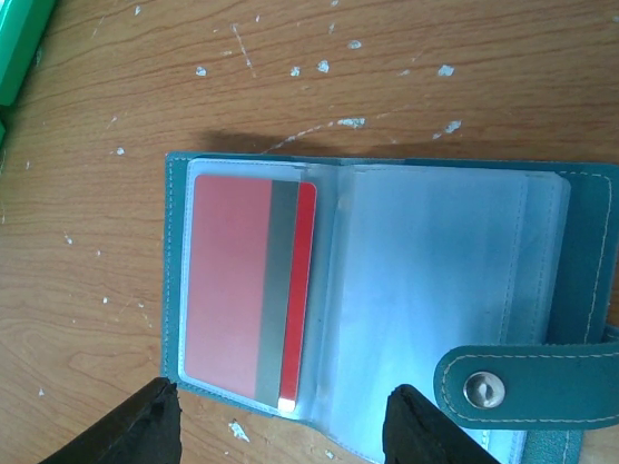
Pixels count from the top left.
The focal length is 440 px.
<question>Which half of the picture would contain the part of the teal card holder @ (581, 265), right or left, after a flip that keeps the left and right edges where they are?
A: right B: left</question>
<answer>A</answer>
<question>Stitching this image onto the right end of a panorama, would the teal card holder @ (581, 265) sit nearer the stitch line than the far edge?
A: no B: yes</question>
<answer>A</answer>
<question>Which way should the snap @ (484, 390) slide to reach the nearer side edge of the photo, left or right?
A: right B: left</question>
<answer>A</answer>
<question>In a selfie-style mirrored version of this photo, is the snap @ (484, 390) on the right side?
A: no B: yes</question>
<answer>A</answer>
